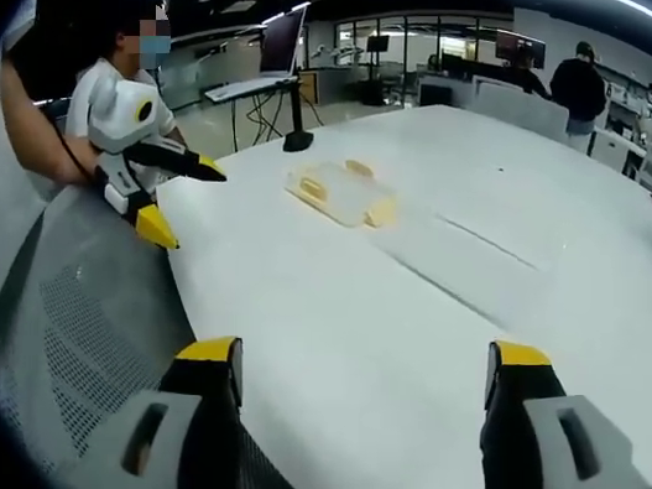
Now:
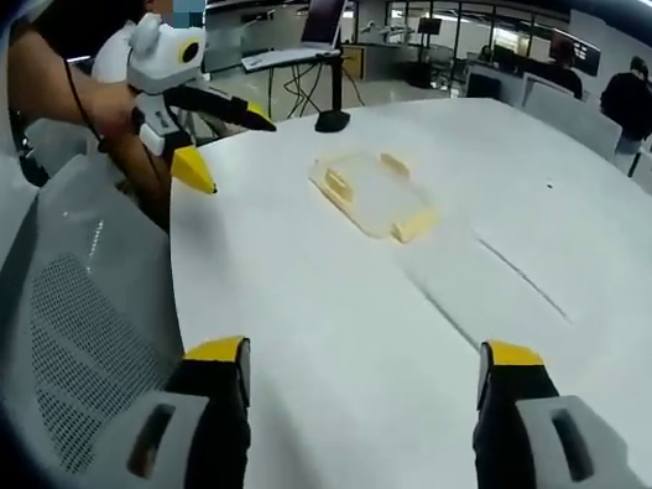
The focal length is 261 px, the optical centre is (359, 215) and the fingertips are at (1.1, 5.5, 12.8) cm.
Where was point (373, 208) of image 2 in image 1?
[345, 205]
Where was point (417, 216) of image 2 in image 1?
[385, 206]
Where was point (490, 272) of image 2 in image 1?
[458, 242]
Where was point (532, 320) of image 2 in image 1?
[504, 274]
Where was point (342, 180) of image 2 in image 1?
[316, 184]
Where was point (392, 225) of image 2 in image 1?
[365, 215]
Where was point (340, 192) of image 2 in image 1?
[316, 194]
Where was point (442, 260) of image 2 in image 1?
[412, 237]
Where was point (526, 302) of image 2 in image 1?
[495, 261]
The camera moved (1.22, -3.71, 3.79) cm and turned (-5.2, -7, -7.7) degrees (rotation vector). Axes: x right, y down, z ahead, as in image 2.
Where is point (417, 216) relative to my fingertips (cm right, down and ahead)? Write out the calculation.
In image 1: (385, 206)
Lens distortion: small
With the camera's turn undone = (385, 206) rotated by (5.2, 7, 7.7) degrees = (421, 188)
Shift in y = 188 - 216 = -28 px
Pixels from centre = 188 - 215 = -27 px
Depth = (focal length * move down - pixels from centre * move ahead) / shift = (261 * (-3.71) - (-27) * 3.79) / (-28) = (-968.31 - (-102.33)) / (-28) = -865.98 / (-28) = 30.9 cm
Right of the camera = (x - centre x) * depth / focal length = (417 - 359) * 30.9 / 261 = 6.9 cm
Down from the camera = (y - centre y) * depth / focal length = (216 - 215) * 30.9 / 261 = 0.1 cm
From the fingertips = (right, down, depth) - fingertips = (6.9, 0.1, 30.9) - (1.1, 5.5, 12.8) = (5.8, -5.4, 18.1) cm
Between the fingers? no
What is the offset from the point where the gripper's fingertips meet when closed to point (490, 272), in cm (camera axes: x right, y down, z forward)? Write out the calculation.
In image 1: (458, 242)
Lens distortion: too large to triangulate
Depth ~ 25.0 cm
Right of the camera ~ 14.0 cm
Down from the camera ~ 6.2 cm
From the fingertips = (right, down, depth) - fingertips = (14.0, 6.2, 25.0) - (1.1, 5.5, 12.8) = (12.9, 0.7, 12.2) cm
Between the fingers? no
